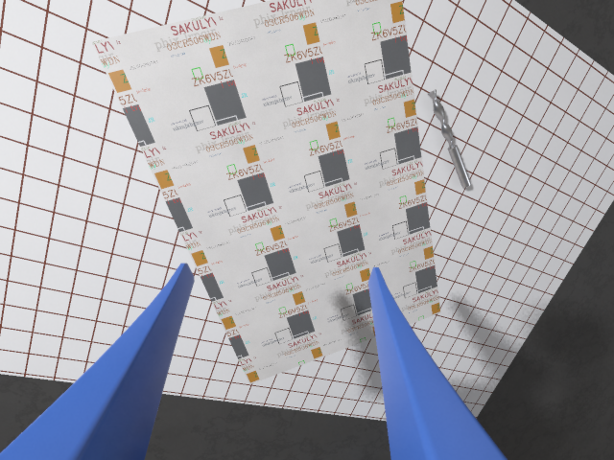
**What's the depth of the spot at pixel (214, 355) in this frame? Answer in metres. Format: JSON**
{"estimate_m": 0.244}

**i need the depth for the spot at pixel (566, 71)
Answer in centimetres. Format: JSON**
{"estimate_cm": 23.1}

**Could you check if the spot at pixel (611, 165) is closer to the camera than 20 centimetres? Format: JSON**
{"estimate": false}

